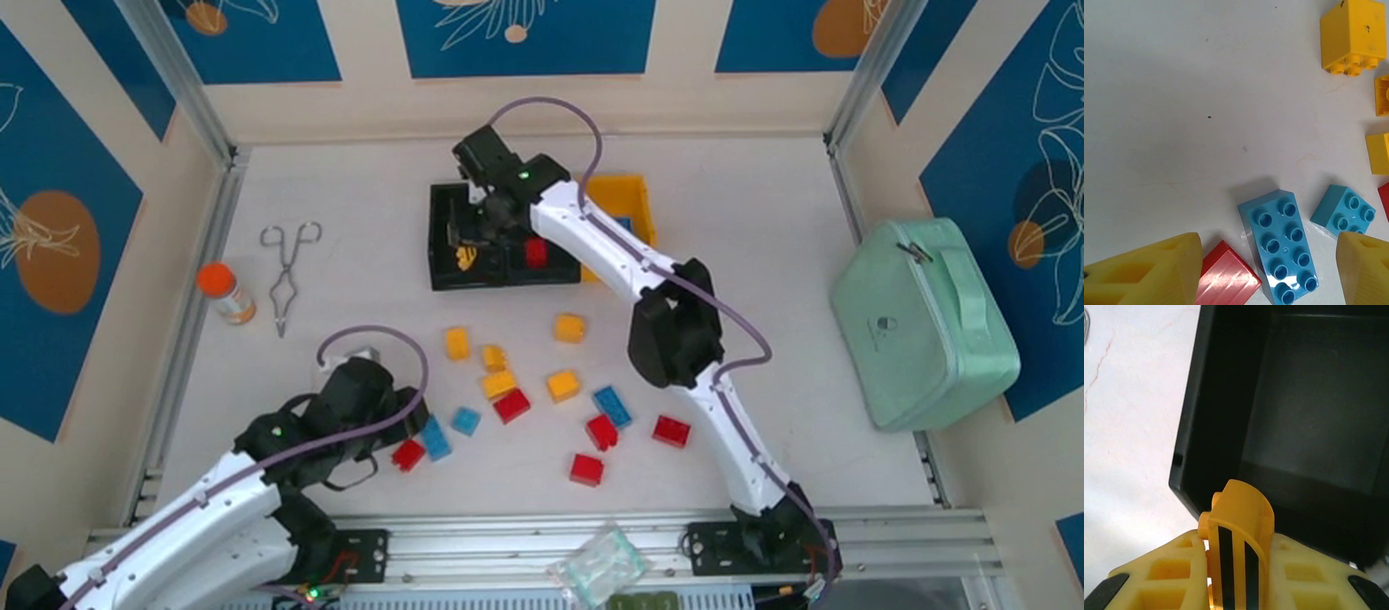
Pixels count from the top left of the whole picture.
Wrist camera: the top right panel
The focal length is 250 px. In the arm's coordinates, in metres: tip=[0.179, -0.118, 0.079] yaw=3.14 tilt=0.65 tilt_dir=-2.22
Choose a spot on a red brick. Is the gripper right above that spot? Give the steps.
Red brick: at (1227, 276)
Going straight down, the gripper lands at: (1224, 214)
Offset right in the image ≈ -0.002 m
Offset up in the image ≈ -0.033 m
Image right, in the arm's axes = (cos(yaw), sin(yaw)) = (cos(3.14), sin(3.14)) = (-1.000, 0.002)
Image up, in the arm's axes = (-sin(yaw), cos(yaw)) = (-0.002, -1.000)
Move = offset right · image right + offset up · image up = -0.002 · (-1.000, 0.002) + (-0.033) · (-0.002, -1.000) = (0.002, 0.033) m
New position = tip + move = (0.179, -0.118) + (0.002, 0.033) = (0.181, -0.085) m
Distance to move = √(0.002² + 0.033²) = 0.033 m
Lined up (within 0.02 m)? 0.033 ≥ 0.02, so no
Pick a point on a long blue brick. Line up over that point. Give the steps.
Long blue brick: at (1280, 245)
Going straight down, the gripper lands at: (1224, 214)
Offset right in the image ≈ 0.026 m
Offset up in the image ≈ -0.016 m
Image right, in the arm's axes = (cos(yaw), sin(yaw)) = (cos(3.14), sin(3.14)) = (-1.000, 0.002)
Image up, in the arm's axes = (-sin(yaw), cos(yaw)) = (-0.002, -1.000)
Move = offset right · image right + offset up · image up = 0.026 · (-1.000, 0.002) + (-0.016) · (-0.002, -1.000) = (-0.026, 0.016) m
New position = tip + move = (0.179, -0.118) + (-0.026, 0.016) = (0.153, -0.102) m
Distance to move = √((-0.026)² + 0.016²) = 0.031 m
Already lined up (within 0.02 m)? 0.031 ≥ 0.02, so no
